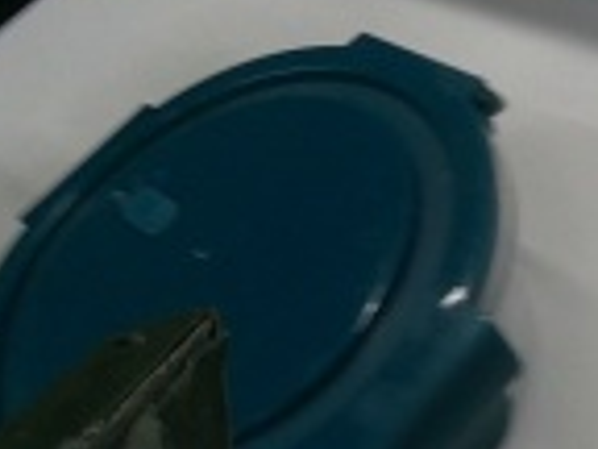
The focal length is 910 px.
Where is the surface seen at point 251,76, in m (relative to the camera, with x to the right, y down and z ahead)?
(-0.012, -0.041, 0.270)

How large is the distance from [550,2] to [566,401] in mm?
171

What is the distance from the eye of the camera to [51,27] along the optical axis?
509 mm

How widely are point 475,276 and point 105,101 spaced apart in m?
0.284

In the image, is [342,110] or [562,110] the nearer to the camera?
[342,110]

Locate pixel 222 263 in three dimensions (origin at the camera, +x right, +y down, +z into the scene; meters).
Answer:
(-0.017, 0.010, 0.227)

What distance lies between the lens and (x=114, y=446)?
0.076 metres

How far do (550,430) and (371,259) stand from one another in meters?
0.074

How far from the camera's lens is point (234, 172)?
0.809ft

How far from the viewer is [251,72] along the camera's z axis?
0.271 m

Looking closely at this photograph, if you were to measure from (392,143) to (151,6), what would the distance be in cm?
28.2

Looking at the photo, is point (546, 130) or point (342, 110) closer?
point (342, 110)

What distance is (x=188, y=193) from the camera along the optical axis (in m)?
0.250

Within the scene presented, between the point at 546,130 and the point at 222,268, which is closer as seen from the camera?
the point at 222,268

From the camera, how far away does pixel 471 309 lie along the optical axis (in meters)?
0.184

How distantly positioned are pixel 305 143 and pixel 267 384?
7.1 cm

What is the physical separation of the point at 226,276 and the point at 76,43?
294 millimetres

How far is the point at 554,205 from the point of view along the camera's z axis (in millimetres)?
278

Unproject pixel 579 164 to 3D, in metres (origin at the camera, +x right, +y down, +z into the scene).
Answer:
(0.090, -0.020, 0.283)

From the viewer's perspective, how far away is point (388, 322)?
0.623ft

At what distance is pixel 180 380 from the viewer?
0.087 meters
